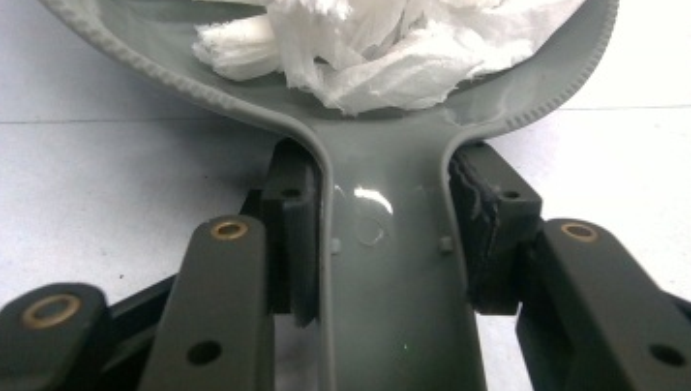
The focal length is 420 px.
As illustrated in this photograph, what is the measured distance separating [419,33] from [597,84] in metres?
0.10

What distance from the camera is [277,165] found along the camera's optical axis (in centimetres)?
9.3

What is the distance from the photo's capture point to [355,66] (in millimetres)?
107

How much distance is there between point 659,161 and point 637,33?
0.06 meters

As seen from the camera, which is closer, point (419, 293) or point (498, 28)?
point (419, 293)

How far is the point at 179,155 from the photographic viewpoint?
10.9 centimetres

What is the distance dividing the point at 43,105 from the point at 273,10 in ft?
0.20

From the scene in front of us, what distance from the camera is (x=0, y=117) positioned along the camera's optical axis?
10.1cm

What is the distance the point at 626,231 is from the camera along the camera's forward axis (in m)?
0.14

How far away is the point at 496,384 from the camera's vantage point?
0.364 feet

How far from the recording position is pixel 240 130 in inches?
4.27

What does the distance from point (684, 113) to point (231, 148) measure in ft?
0.59

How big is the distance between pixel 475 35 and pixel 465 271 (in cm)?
6.3

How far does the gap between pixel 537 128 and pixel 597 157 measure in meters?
0.03

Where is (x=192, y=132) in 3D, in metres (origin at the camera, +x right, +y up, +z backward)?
(-0.040, 0.017, -0.112)

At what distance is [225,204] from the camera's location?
10.9 centimetres

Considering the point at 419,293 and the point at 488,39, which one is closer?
the point at 419,293

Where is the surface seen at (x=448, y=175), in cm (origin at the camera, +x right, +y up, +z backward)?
(2.3, 0.5, -9.4)

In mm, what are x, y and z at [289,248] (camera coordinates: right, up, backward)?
(-11, -10, -80)

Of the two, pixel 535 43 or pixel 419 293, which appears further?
pixel 535 43

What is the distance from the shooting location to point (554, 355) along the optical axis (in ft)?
0.23
